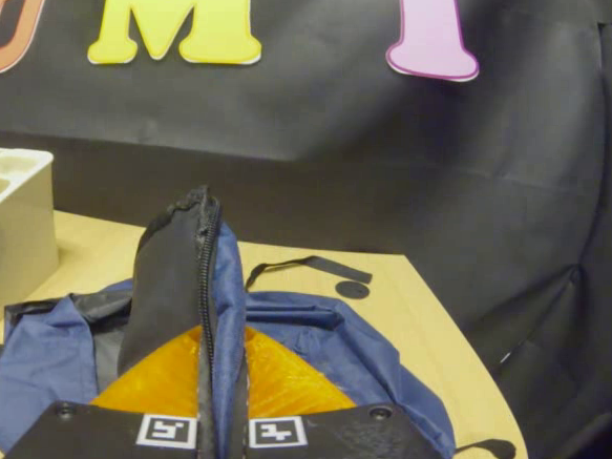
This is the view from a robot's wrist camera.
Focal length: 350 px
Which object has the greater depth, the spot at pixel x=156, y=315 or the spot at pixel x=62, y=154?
spot at pixel x=62, y=154
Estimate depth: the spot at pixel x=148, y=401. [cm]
8.0
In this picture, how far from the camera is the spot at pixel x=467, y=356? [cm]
39.0
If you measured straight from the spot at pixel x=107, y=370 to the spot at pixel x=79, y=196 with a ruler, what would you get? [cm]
52.8
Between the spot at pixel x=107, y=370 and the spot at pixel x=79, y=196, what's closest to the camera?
spot at pixel x=107, y=370
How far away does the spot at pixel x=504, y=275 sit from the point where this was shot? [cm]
69.5
